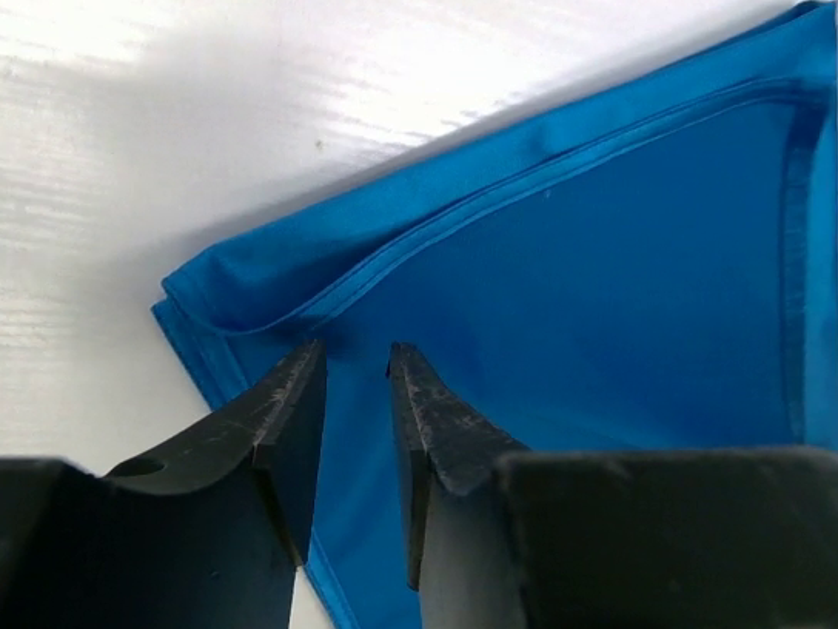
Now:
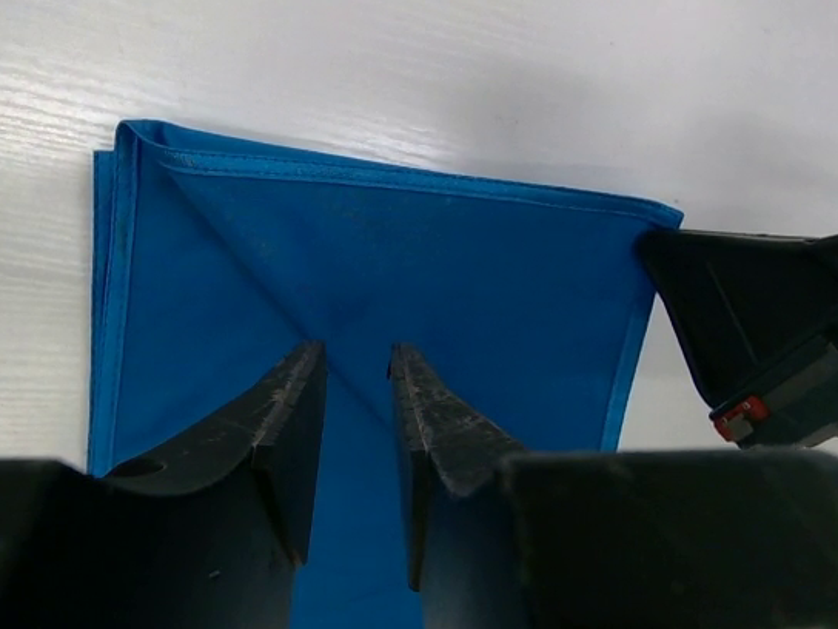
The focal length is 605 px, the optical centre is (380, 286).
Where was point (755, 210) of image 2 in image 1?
out of view
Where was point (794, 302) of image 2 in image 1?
out of view
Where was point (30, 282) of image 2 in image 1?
[79, 309]
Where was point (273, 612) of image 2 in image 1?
on the gripper
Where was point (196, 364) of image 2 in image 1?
hidden
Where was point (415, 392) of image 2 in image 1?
on the gripper
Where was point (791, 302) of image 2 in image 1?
out of view
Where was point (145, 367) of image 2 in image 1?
hidden
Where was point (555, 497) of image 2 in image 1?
on the gripper
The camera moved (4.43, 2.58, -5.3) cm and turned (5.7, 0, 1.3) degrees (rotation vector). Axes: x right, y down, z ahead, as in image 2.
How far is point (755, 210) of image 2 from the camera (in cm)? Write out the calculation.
In image 1: out of view, so can't triangulate
Depth ~ 32.3 cm
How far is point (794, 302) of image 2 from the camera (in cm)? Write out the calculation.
In image 1: out of view, so can't triangulate
Depth ~ 20.1 cm
